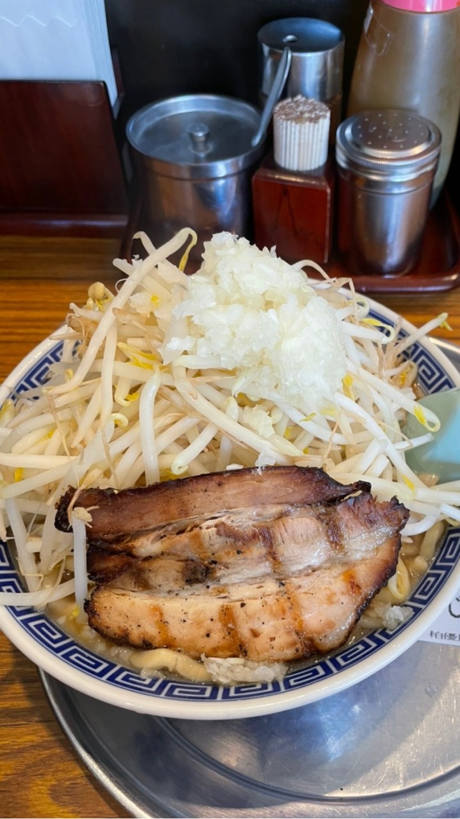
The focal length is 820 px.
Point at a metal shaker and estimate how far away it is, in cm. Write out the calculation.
Pixel: (384, 189)
Edge pixels: (377, 274), (391, 110)
Apparent size = sqrt((391 - 377)**2 + (274 - 110)**2) = 165 px
Real size ~ 9.6 cm
Distance = focal length * real size / apparent size = 820 * 9.6 / 165 = 47.7 cm
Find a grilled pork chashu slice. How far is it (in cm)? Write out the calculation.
Pixel: (238, 563)
Edge pixels: (91, 567), (398, 553)
Apparent size = sqrt((398 - 91)**2 + (567 - 553)**2) = 307 px
Real size ~ 12.4 cm
Distance = focal length * real size / apparent size = 820 * 12.4 / 307 = 33.1 cm
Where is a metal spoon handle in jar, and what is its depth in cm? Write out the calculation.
Pixel: (273, 96)
Edge pixels: (253, 148), (290, 48)
Apparent size = sqrt((290 - 253)**2 + (148 - 48)**2) = 107 px
Real size ~ 6.4 cm
Distance = focal length * real size / apparent size = 820 * 6.4 / 107 = 49.0 cm
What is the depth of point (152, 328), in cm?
37.5
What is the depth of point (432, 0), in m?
0.46
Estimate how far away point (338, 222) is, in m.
0.51
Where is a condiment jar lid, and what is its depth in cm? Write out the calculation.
Pixel: (195, 135)
Edge pixels: (126, 134), (252, 135)
Apparent size = sqrt((252 - 126)**2 + (135 - 134)**2) = 126 px
Real size ~ 8.1 cm
Distance = focal length * real size / apparent size = 820 * 8.1 / 126 = 52.7 cm
